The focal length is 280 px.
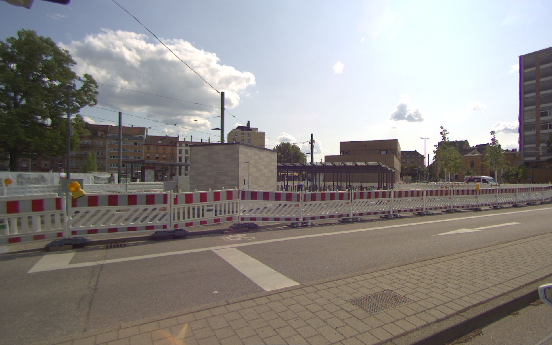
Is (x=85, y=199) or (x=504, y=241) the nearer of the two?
(x=504, y=241)

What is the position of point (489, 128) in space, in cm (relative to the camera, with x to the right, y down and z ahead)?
(1991, -414, 2665)

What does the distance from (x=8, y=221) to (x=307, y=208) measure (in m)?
11.8

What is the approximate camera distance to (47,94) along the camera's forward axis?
40560 millimetres

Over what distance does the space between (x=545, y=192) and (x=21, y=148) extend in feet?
189

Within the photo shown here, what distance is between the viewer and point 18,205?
19.4 ft

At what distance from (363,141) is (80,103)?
45480 millimetres

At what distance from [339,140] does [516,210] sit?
3614 cm

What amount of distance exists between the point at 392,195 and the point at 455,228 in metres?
3.52

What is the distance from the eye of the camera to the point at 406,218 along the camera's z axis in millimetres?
10507

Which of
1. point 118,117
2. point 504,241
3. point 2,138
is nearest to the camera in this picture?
point 504,241

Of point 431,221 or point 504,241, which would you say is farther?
point 431,221

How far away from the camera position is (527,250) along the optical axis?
5.36m

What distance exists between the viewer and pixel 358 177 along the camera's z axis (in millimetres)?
37861

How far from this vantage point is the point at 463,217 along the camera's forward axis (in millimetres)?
10576

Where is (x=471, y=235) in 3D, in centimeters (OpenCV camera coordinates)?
(489, 149, 717)

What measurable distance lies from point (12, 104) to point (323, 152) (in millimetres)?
43173

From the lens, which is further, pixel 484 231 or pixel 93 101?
pixel 93 101

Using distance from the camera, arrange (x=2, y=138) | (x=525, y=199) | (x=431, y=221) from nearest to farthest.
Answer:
(x=431, y=221) < (x=525, y=199) < (x=2, y=138)

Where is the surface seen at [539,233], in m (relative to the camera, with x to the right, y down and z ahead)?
(6.17, 1.34, 6.67)

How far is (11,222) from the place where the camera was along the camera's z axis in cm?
909

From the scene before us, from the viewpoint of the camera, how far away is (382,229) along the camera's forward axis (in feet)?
27.3

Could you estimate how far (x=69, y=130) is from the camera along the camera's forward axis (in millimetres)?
10605
